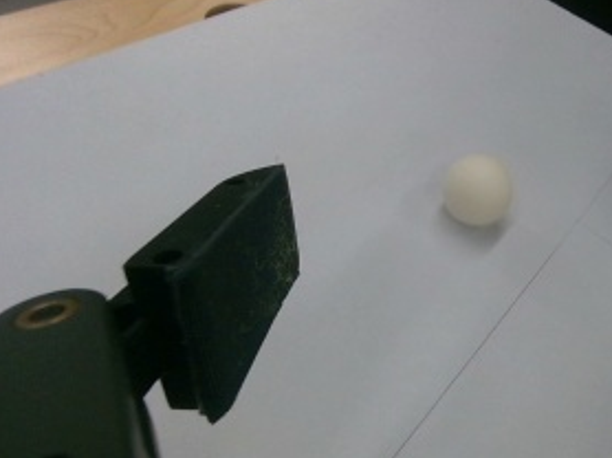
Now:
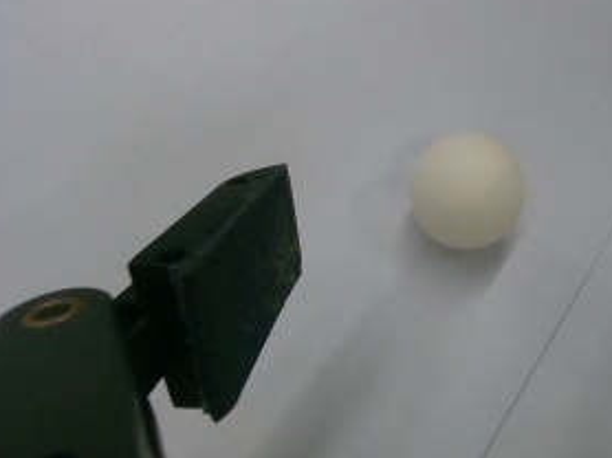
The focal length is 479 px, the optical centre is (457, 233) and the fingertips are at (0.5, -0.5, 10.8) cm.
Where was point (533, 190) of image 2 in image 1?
[522, 195]
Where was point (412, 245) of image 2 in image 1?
[443, 225]
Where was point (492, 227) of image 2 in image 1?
[492, 208]
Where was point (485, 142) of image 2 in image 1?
[490, 159]
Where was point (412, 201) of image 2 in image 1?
[444, 196]
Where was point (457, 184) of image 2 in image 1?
[472, 181]
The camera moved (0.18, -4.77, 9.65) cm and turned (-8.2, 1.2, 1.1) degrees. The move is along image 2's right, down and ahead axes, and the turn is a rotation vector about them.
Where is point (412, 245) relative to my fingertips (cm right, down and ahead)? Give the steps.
Match in image 1: (443, 225)
Lens distortion: small
Without the rotation = (443, 225) rotated by (8.2, -1.2, -1.1) degrees = (432, 156)
Shift in y = 156 − 245 = -89 px
Pixels from centre = 156 − 233 = -77 px
Depth = (focal length × move down − pixels from centre × move ahead) ÷ shift = (479 × (-4.77) − (-77) × 9.65) ÷ (-89) = (-2284.83 − (-743.05)) ÷ (-89) = -1541.78 ÷ (-89) = 17.3 cm
Right of the camera = (x − centre x) × depth ÷ focal length = (412 − 457) × 17.3 ÷ 479 = -1.6 cm
Down from the camera = (y − centre y) × depth ÷ focal length = (245 − 233) × 17.3 ÷ 479 = 0.4 cm
Offset = (right, down, depth) − fingertips = (-1.6, 0.4, 17.3) − (0.5, -0.5, 10.8) = (-2.1, 0.9, 6.5) cm
Between the fingers? no
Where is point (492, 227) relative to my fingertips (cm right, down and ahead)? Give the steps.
Match in image 1: (492, 208)
Lens distortion: small
Without the rotation = (492, 208) rotated by (8.2, -1.2, -1.1) degrees = (481, 138)
Shift in y = 138 − 227 = -89 px
Pixels from centre = 138 − 233 = -95 px
Depth = (focal length × move down − pixels from centre × move ahead) ÷ shift = (479 × (-4.77) − (-95) × 9.65) ÷ (-89) = (-2284.83 − (-916.75)) ÷ (-89) = -1368.08 ÷ (-89) = 15.4 cm
Right of the camera = (x − centre x) × depth ÷ focal length = (492 − 457) × 15.4 ÷ 479 = 1.1 cm
Down from the camera = (y − centre y) × depth ÷ focal length = (227 − 233) × 15.4 ÷ 479 = -0.2 cm
Offset = (right, down, depth) − fingertips = (1.1, -0.2, 15.4) − (0.5, -0.5, 10.8) = (0.6, 0.3, 4.6) cm
Between the fingers? no
